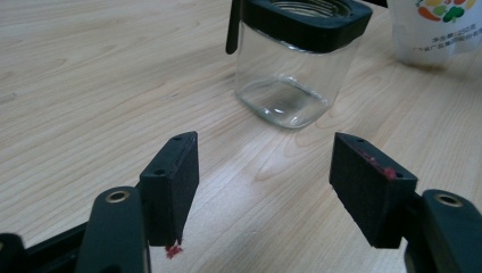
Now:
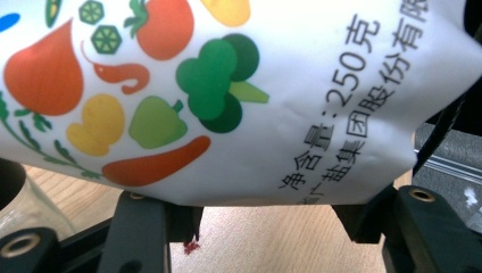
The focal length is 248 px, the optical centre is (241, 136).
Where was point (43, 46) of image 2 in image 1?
out of view
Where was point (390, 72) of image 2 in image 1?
out of view
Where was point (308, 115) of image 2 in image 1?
out of view
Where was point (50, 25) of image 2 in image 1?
out of view
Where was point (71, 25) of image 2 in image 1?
out of view
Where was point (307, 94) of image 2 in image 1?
out of view
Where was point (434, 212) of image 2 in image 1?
on the gripper
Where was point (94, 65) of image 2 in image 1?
out of view
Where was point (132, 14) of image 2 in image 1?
out of view
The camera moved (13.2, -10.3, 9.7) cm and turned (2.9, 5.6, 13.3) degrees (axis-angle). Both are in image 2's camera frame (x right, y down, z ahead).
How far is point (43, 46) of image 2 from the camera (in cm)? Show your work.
Match in image 1: out of view, so can't triangulate
Estimated depth ~ 4.3 cm
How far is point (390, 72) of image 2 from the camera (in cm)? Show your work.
Match in image 1: out of view, so can't triangulate
Estimated depth ~ 4.8 cm
